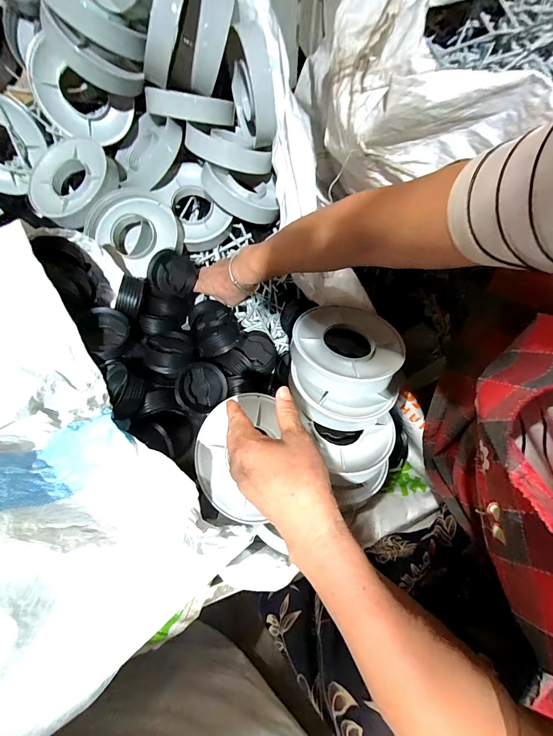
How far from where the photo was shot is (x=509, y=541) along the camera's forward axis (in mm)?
237

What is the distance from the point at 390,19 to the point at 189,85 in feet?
1.100

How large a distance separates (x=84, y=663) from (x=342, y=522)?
0.327 m

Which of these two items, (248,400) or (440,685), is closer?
(440,685)

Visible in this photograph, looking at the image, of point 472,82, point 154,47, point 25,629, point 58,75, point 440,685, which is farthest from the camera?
point 58,75

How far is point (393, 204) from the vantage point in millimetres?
261

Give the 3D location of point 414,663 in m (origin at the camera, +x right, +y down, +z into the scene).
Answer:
(0.090, 0.192, 0.202)

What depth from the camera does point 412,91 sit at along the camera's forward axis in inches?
13.46

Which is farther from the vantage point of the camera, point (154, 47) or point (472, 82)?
point (154, 47)

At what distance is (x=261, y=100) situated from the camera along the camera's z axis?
48.7 cm

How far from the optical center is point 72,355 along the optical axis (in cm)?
41.2

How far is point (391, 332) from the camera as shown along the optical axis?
45.2 centimetres

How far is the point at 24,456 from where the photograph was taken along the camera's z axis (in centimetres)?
35.4

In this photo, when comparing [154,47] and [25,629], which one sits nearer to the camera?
[25,629]

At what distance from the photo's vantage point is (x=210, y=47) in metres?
0.506

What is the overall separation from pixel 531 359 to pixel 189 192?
600 millimetres

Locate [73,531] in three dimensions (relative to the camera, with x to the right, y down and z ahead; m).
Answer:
(-0.196, 0.158, 0.301)

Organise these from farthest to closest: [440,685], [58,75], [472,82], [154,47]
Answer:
[58,75], [154,47], [472,82], [440,685]

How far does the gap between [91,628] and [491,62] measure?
0.942 meters

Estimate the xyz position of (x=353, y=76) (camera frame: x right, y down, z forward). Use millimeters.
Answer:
(93, -353, 377)

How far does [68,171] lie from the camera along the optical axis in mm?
574

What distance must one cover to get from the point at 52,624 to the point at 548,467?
1.523 feet

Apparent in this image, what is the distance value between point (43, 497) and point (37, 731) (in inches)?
8.25
